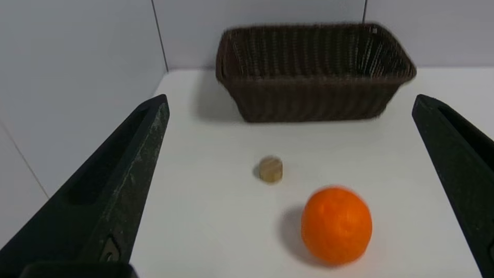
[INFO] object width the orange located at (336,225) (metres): 0.07
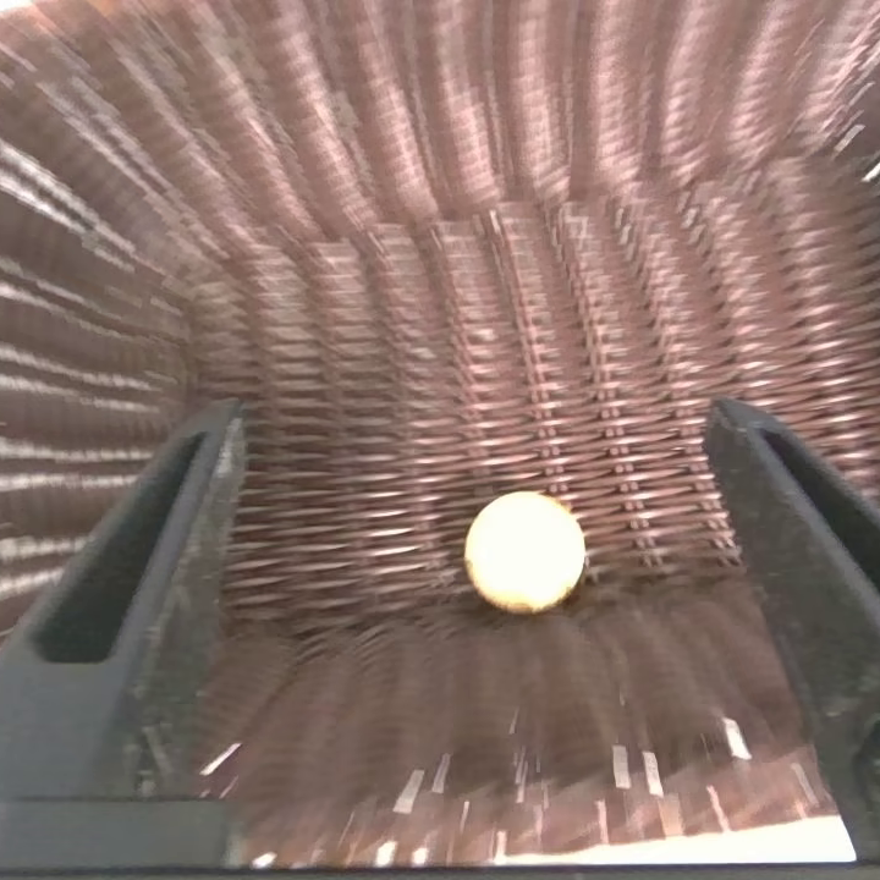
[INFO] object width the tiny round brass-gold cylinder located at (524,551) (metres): 0.04
